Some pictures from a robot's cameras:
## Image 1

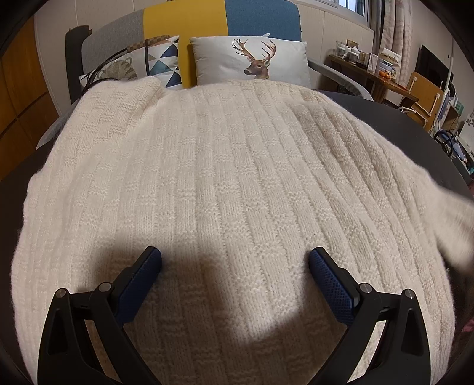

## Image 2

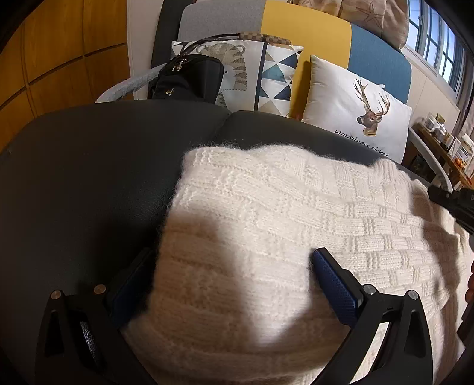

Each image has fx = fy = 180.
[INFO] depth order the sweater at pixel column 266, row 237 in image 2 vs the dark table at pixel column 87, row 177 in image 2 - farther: The dark table.
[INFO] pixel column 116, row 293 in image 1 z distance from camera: 0.06 metres.
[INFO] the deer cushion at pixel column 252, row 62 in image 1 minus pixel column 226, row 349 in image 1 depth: 0.50 metres.
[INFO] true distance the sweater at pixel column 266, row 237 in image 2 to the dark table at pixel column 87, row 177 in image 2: 0.19 metres.
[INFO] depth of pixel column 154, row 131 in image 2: 0.21 metres.
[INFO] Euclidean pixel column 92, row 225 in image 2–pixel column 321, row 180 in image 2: 0.20 metres.
